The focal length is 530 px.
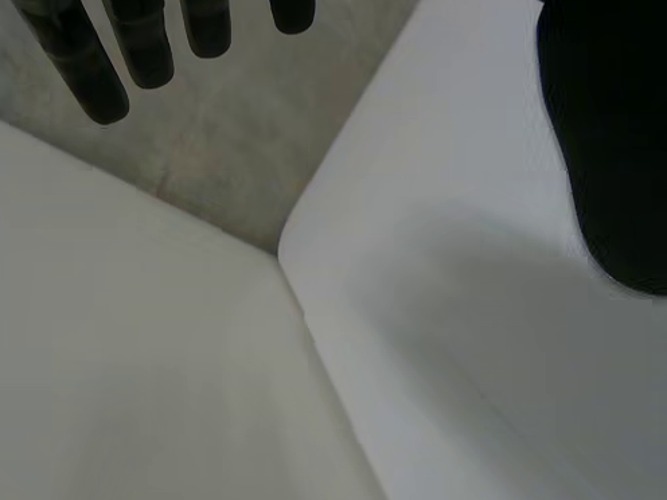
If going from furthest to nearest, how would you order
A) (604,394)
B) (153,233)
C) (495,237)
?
(153,233)
(495,237)
(604,394)

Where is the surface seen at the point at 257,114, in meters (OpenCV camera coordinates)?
(-0.079, -0.140, 0.542)

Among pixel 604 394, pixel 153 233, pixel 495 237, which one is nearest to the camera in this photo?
pixel 604 394

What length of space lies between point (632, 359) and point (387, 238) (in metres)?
0.21

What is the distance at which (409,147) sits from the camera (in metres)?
0.42

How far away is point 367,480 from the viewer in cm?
29.9

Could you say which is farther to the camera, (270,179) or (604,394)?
(270,179)

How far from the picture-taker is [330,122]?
56.9 centimetres

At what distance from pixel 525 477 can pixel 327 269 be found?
0.26 meters

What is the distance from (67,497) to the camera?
0.19 metres

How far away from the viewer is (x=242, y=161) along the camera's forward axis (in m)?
0.56

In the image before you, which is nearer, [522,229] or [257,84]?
[522,229]

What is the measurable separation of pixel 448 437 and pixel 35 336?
21.4 centimetres

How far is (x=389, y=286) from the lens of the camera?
0.37 metres

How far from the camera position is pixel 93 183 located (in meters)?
0.47

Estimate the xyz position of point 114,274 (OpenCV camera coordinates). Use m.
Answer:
(-0.151, 0.017, 0.358)

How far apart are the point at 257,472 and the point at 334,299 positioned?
187 mm

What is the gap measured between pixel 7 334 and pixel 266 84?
1.193 feet

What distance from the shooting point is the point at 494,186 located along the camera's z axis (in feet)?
1.03

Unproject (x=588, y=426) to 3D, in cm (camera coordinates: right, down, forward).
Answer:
(10.2, 7.1, 21.7)

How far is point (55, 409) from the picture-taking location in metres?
0.23

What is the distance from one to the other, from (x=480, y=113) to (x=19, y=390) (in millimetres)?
308
